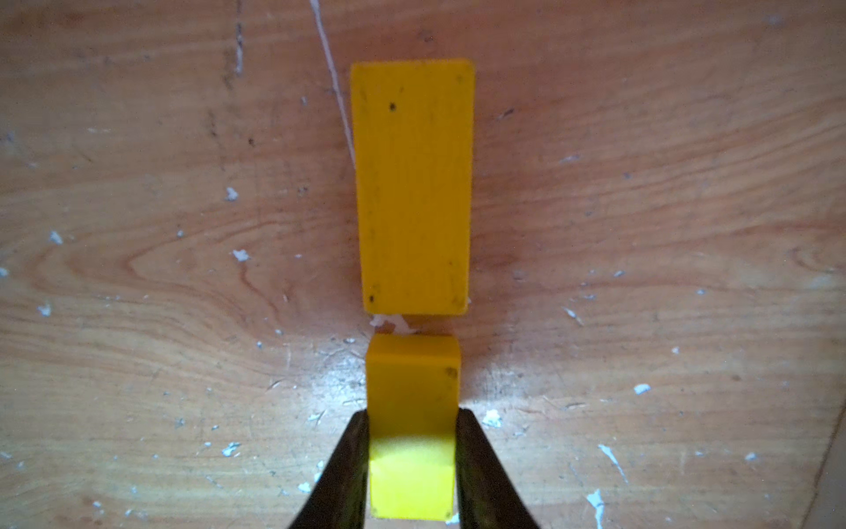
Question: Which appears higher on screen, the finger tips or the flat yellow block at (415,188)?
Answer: the flat yellow block at (415,188)

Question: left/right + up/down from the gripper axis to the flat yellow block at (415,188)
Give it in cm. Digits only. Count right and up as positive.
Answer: [-0.1, 6.9]

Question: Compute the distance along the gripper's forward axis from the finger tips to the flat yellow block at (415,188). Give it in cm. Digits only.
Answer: 1.3

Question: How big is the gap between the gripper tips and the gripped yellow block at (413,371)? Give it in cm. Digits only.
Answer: 2.3

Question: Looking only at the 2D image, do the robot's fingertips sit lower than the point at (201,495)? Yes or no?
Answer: no

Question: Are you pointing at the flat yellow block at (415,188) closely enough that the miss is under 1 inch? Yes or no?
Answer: no

